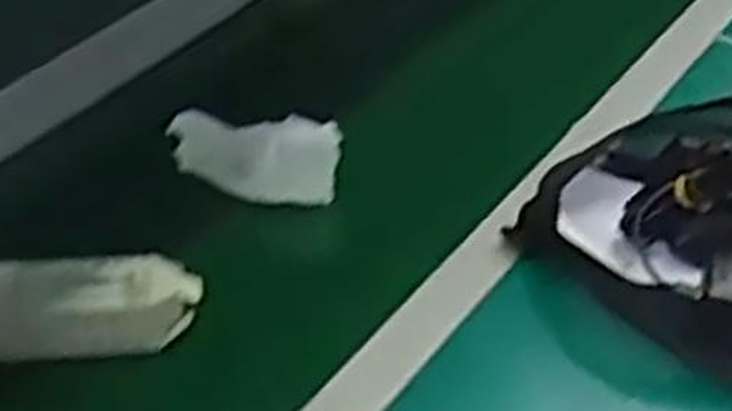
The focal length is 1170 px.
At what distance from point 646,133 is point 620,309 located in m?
0.141

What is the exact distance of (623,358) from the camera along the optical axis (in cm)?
77.7

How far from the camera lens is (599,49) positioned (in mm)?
1398

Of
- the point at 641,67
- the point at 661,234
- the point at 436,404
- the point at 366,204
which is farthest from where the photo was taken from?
the point at 366,204

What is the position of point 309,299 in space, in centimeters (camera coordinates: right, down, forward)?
(-6.2, 10.3, 128.8)

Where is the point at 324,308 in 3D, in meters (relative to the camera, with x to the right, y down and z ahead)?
(-0.046, 0.113, 1.296)

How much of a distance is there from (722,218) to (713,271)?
0.054 meters

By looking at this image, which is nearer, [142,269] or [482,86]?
[142,269]

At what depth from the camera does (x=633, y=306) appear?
80.6cm

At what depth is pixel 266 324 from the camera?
4.155 feet

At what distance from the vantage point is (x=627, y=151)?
2.861 feet

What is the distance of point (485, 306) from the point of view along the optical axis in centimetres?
81.2

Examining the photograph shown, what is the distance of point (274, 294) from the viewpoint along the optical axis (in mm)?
1266

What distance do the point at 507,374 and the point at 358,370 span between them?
9.6cm

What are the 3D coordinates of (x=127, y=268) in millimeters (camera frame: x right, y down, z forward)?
(-157, 42, 763)

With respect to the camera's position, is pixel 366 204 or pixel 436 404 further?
pixel 366 204

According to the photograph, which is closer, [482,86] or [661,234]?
[661,234]

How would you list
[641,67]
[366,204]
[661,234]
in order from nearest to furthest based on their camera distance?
[661,234]
[641,67]
[366,204]

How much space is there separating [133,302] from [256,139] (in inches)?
7.62

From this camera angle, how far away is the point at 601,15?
138.1 centimetres

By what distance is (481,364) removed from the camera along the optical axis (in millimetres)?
776

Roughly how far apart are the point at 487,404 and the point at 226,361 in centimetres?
56.0

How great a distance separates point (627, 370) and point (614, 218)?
0.130 m
